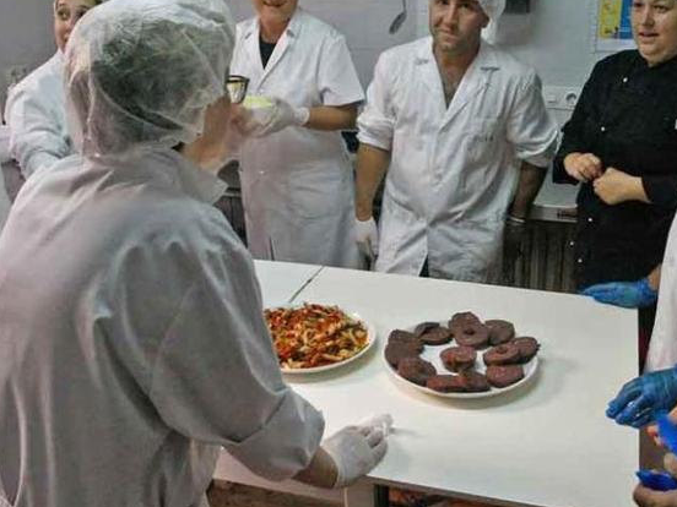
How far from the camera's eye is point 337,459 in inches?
50.3

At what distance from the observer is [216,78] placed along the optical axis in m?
1.06

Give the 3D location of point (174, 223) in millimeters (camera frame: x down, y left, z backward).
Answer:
(-39, 211, -997)

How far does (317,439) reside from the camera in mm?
1184

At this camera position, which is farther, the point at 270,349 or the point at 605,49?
the point at 605,49

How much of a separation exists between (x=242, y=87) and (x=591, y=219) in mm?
1249

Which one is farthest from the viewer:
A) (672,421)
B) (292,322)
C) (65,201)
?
(292,322)

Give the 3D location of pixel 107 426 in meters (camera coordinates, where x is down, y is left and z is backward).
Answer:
(0.23, 0.31, -1.03)

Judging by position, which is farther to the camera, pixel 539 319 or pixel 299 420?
pixel 539 319

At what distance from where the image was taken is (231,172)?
133 inches

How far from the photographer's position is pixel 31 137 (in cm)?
244

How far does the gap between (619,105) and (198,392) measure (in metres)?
1.60

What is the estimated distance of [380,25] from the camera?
333 centimetres

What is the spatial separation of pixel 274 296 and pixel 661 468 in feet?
3.47

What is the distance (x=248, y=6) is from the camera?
3.53 m

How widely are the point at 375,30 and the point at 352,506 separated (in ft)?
7.94

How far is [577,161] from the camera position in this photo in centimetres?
218

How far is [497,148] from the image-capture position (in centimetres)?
254

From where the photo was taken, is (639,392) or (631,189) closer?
(639,392)

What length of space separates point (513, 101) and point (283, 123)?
783 millimetres

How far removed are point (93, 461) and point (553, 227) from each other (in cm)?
233

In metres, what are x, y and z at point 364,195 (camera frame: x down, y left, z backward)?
(-0.21, -0.10, -2.77)

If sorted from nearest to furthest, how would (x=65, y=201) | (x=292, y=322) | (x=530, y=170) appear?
(x=65, y=201) < (x=292, y=322) < (x=530, y=170)
